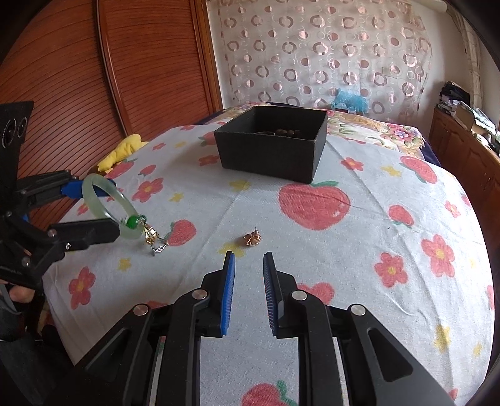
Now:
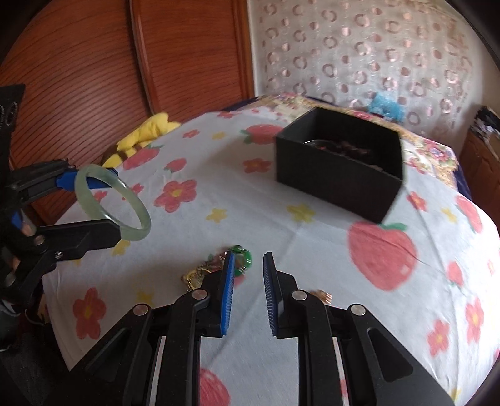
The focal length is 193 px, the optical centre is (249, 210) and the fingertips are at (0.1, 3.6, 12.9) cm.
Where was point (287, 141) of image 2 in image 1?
[222, 133]
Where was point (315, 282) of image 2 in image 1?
[249, 229]
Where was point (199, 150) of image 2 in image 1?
[165, 157]
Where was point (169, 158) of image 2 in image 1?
[142, 166]
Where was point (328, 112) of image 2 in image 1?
[267, 108]
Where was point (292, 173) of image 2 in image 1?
[230, 157]
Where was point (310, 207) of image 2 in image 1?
[248, 180]
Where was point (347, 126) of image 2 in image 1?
[284, 116]
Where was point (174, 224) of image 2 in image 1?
[146, 209]
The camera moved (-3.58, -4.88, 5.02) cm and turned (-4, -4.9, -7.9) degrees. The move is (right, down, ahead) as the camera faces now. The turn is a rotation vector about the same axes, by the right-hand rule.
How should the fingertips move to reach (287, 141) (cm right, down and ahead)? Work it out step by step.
Match in image 1: (222, 133)
Lens distortion: too large to triangulate
Estimated depth ≈ 16.8 cm
Right of the camera ≈ 3.5 cm
Down from the camera ≈ -6.4 cm
Offset = (right, down, depth) - fingertips = (3.5, -6.4, 16.8) - (0.1, 3.6, 12.9) = (3.4, -10.0, 3.9) cm
Between the fingers? no
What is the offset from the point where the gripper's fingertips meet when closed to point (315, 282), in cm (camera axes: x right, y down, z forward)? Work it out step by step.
Match in image 1: (249, 229)
Lens distortion: too large to triangulate
Estimated depth ≈ 13.4 cm
Right of the camera ≈ 5.0 cm
Down from the camera ≈ 5.5 cm
Offset = (right, down, depth) - fingertips = (5.0, 5.5, 13.4) - (0.1, 3.6, 12.9) = (4.9, 1.9, 0.5) cm
Between the fingers? no
